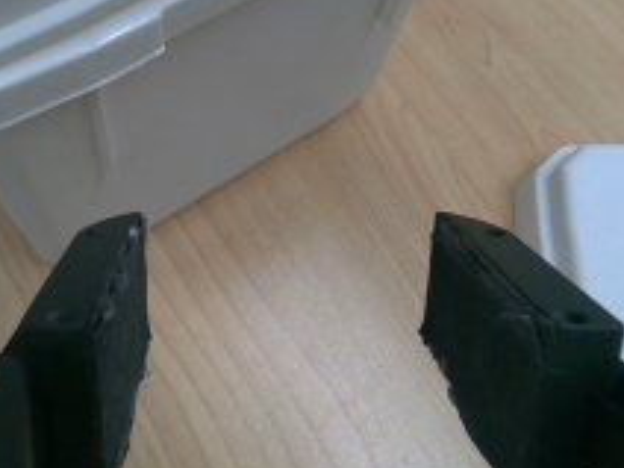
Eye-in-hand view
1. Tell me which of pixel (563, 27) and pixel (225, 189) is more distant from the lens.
pixel (563, 27)
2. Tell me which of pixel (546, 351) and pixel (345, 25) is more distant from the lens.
pixel (345, 25)
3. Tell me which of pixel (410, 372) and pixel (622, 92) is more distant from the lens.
pixel (622, 92)
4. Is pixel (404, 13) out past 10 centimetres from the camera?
yes
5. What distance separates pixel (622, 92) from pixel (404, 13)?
14.1 centimetres
